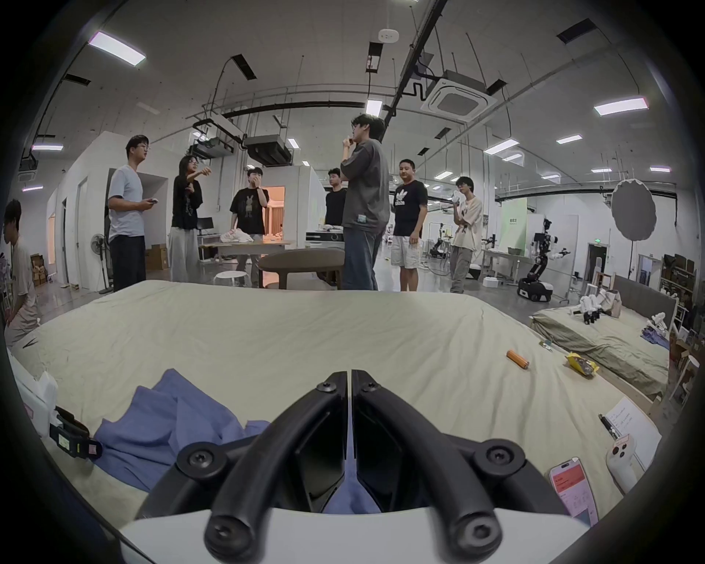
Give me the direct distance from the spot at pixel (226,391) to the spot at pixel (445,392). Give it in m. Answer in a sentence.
Taking depth into account, the spot at pixel (226,391) and the spot at pixel (445,392) are 0.4 meters apart.
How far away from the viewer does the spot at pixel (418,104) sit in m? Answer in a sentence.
The z-distance from the camera to the spot at pixel (418,104) is 4.8 meters.
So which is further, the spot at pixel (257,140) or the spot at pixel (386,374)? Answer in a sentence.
As for the spot at pixel (257,140) and the spot at pixel (386,374), the farther away is the spot at pixel (257,140).
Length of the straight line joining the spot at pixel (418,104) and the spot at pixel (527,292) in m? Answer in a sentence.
The estimated distance from the spot at pixel (527,292) to the spot at pixel (418,104) is 6.2 meters.
